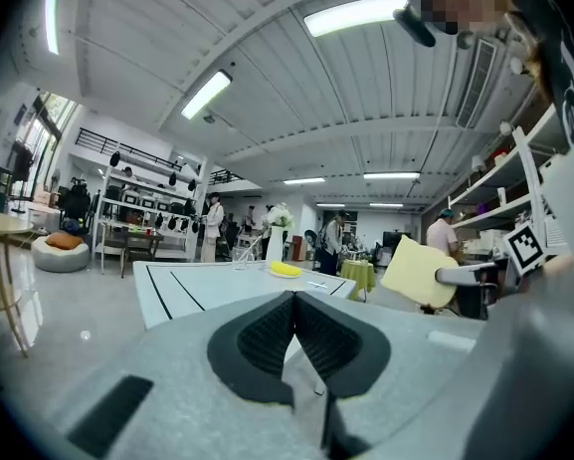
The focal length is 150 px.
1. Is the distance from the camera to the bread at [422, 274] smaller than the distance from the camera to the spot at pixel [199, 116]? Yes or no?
yes
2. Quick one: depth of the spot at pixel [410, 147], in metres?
2.152
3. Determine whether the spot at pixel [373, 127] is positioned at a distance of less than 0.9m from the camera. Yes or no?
no
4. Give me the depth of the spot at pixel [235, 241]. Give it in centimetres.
428.4
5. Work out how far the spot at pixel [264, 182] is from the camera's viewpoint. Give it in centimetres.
508.1
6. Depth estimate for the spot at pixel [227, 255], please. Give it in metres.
4.334
